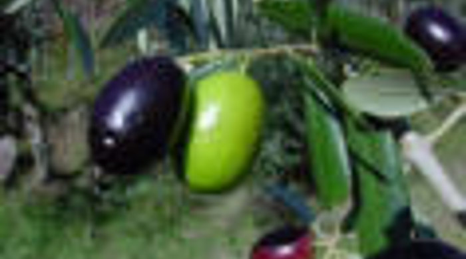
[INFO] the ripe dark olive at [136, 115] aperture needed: 1.5 cm
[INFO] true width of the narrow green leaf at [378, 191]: 0.9 cm
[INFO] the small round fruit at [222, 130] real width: 1.2 cm
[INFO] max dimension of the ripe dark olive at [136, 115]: 2.3 cm
